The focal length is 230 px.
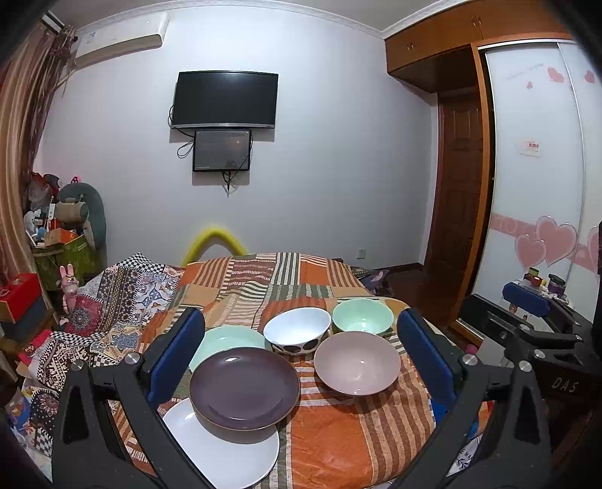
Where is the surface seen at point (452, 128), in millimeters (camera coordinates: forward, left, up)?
(1734, -1492, 1139)

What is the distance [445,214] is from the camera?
77.76 inches

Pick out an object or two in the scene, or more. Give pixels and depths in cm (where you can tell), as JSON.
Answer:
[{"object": "patterned quilt", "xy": [113, 301], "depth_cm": 69.1}, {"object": "mint plate", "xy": [230, 340], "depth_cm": 47.5}, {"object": "mauve bowl", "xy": [358, 363], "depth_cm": 40.1}, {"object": "striped orange blanket", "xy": [339, 444]}, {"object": "white plate", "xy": [226, 448]}, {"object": "dark purple plate", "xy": [245, 388], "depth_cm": 33.7}]

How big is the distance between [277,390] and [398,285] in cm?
195.7

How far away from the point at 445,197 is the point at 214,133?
2.115 m

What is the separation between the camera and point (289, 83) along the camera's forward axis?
1.441 metres

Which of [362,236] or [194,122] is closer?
[194,122]

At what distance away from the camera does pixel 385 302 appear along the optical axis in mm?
626

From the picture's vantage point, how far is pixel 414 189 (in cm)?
210.2

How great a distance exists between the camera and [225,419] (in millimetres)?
259

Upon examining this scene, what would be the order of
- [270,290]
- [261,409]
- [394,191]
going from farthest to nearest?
[394,191], [270,290], [261,409]

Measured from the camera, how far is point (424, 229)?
2288 mm

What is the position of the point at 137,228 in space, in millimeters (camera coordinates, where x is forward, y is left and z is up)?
(1373, 1192, 105)

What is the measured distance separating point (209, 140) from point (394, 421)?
5.310ft

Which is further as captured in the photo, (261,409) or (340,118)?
(340,118)

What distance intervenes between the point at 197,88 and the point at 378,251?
2073mm

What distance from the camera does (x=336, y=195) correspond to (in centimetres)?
183.1

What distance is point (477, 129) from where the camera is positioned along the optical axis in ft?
4.748
